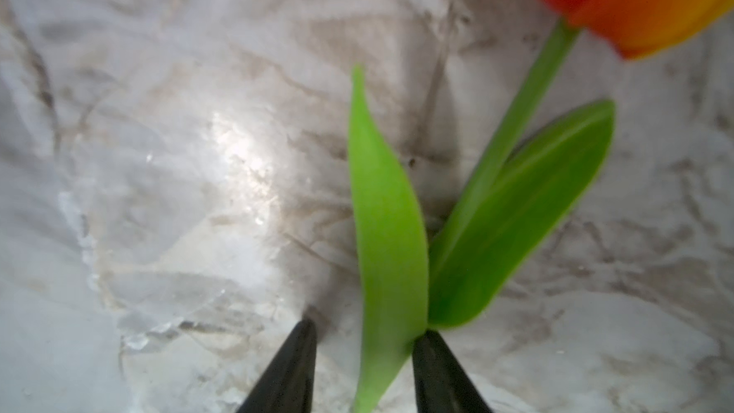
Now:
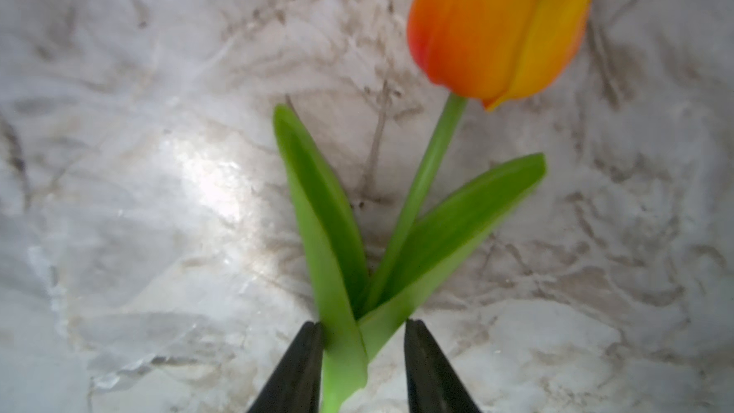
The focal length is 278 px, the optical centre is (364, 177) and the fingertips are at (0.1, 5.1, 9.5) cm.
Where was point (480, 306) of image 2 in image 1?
[544, 296]
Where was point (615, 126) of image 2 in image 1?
out of view
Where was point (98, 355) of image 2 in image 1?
[128, 314]
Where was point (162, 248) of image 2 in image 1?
[191, 201]
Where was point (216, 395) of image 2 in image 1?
[243, 367]
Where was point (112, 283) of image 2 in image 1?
[140, 238]
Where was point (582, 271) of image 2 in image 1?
[679, 263]
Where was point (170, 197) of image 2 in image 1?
[200, 143]
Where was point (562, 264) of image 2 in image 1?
[655, 252]
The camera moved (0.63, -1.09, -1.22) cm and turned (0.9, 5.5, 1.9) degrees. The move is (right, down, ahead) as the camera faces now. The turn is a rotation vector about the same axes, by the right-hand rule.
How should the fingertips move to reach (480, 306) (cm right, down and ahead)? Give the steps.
In image 1: (544, 296)
Lens distortion: small
Without the rotation = (544, 296) rotated by (-0.9, -5.5, -1.9) degrees = (513, 289)
Disparity in x = 513 - 480 = 33 px
Pixels from centre = 513 - 364 = 149 px
Depth = (focal length * move right - pixels from centre * move ahead) / disparity = (278 * 0.63 - 149 * (-1.22)) / 33 = (175.14 - (-181.78)) / 33 = 356.92 / 33 = 10.8 cm
Right of the camera: about 4.5 cm
Down from the camera: about 4.7 cm
From the fingertips = (right, down, depth) - fingertips = (4.5, 4.7, 10.8) - (0.1, 5.1, 9.5) = (4.4, -0.4, 1.3) cm
Between the fingers? maybe
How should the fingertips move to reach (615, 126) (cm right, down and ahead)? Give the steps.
In image 1: out of view, so can't triangulate
Depth by eye: about 8.8 cm
Right of the camera = (x - centre x) * depth / focal length = (615 - 364) * 8.8 / 278 = 7.9 cm
Down from the camera = (y - centre y) * depth / focal length = (126 - 177) * 8.8 / 278 = -1.6 cm
From the fingertips = (right, down, depth) - fingertips = (7.9, -1.6, 8.8) - (0.1, 5.1, 9.5) = (7.8, -6.7, -0.7) cm
Between the fingers? no
